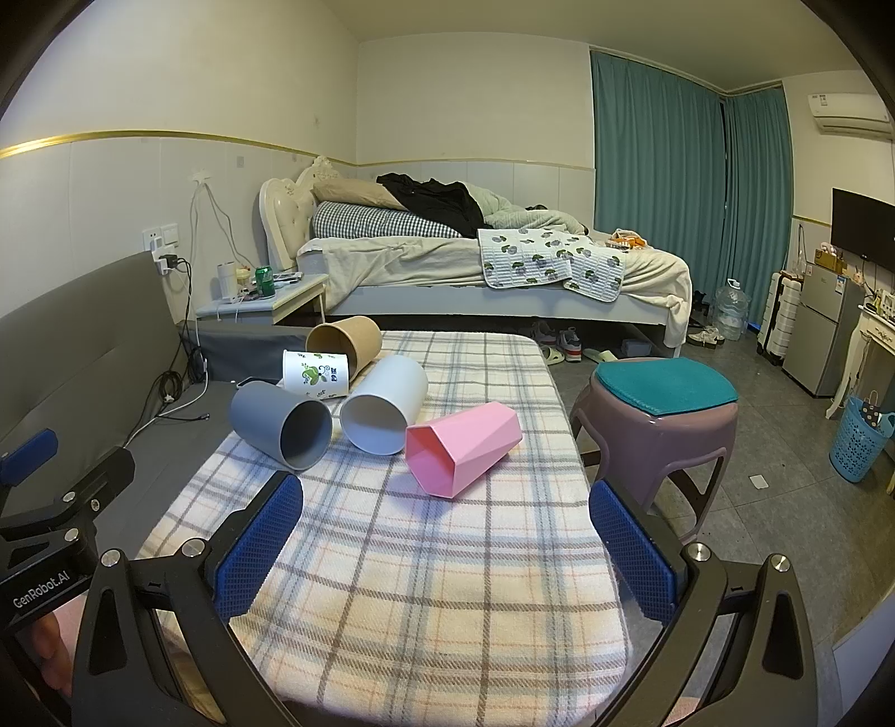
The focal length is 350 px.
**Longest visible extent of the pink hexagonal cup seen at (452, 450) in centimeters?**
10.8

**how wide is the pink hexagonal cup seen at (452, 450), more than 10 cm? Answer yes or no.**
no

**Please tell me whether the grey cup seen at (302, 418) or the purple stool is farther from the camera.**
purple stool

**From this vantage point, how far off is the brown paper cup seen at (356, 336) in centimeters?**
44.6

